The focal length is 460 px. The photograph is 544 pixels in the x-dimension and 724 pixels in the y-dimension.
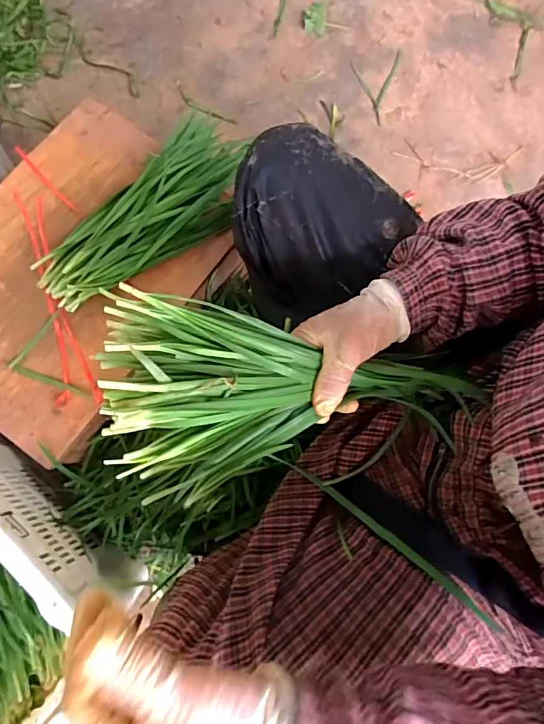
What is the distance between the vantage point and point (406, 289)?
40.5 centimetres

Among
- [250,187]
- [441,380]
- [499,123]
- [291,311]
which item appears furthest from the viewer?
[499,123]

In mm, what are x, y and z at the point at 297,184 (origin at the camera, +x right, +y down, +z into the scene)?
(25, -178, 458)

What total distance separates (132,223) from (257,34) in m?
0.69

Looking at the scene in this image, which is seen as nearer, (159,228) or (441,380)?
(441,380)

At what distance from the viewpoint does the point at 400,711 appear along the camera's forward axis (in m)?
0.28

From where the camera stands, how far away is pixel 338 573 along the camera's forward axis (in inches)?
17.88

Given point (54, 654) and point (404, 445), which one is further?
point (54, 654)

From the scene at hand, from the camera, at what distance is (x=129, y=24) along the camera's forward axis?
39.33 inches

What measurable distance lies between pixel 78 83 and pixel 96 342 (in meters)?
0.71

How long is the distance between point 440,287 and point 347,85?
0.79m

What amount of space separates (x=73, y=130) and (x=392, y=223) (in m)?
0.51

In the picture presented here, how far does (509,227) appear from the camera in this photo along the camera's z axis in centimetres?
40.4

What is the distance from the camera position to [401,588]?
43.5 cm

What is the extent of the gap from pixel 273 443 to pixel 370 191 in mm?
272

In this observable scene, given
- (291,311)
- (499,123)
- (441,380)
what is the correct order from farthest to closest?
(499,123) → (291,311) → (441,380)

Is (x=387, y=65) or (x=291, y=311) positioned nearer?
(x=291, y=311)

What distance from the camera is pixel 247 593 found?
0.42 metres

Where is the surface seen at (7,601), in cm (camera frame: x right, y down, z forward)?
(-36.8, 33.3, 63.7)

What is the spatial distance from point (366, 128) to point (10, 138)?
0.75m

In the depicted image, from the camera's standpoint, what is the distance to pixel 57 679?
2.016 feet

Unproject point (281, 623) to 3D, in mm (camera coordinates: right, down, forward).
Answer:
(8, 231, 403)

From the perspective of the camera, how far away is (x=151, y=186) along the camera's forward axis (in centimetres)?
62.3
